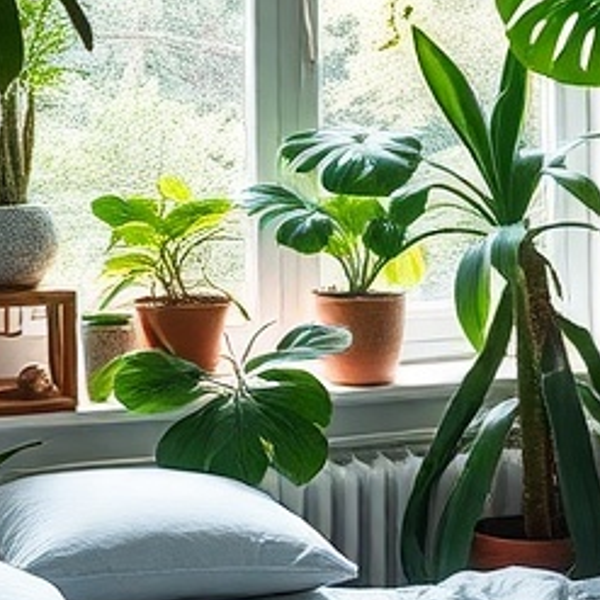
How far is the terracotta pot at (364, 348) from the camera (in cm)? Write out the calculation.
Endpoints: (359, 293), (359, 388)
Real size: about 19.0 cm
Size in pixels = 388 - 293 = 95 px
Focal length: about 2220 px
Distance = focal length * real size / size in pixels = 2220 * 19.0 / 95 = 444.0 cm
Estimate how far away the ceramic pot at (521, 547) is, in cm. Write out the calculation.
Endpoints: (471, 547), (571, 550)
Real size: about 19.2 cm
Size in pixels = sqrt((571 - 471)^2 + (550 - 547)^2) = 100 px
Distance = focal length * real size / size in pixels = 2220 * 19.2 / 100 = 426.2 cm
